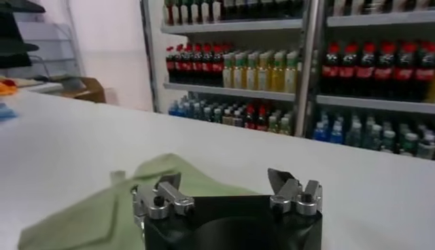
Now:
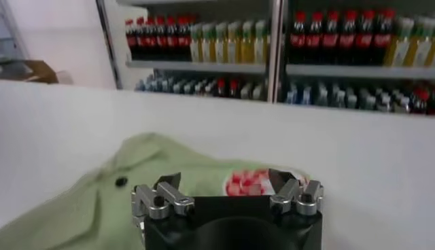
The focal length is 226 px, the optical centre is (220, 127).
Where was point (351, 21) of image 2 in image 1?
[389, 54]
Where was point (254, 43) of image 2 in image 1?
[285, 72]
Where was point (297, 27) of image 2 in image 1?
[329, 58]
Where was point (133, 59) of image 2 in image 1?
[170, 81]
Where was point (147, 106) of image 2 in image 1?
[175, 129]
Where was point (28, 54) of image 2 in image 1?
[85, 72]
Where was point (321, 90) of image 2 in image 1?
[353, 122]
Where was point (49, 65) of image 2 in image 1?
[100, 82]
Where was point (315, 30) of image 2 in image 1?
[348, 61]
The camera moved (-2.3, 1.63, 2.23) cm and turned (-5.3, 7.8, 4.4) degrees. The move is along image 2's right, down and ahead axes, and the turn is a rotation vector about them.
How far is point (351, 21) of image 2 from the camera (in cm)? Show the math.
Same point in image 1: (389, 54)
Lens distortion: small
With the camera's turn undone = (389, 54) rotated by (5.3, -7.8, -4.4) degrees = (344, 26)
Disparity in x = 344 - 351 = -7 px, too small to triangulate
Estimated depth ≈ 100.3 cm
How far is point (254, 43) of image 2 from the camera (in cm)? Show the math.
Same point in image 1: (285, 72)
Lens distortion: small
With the camera's turn undone = (285, 72) rotated by (5.3, -7.8, -4.4) degrees = (249, 47)
Disparity in x = 249 - 254 = -5 px, too small to triangulate
Estimated depth ≈ 116.5 cm
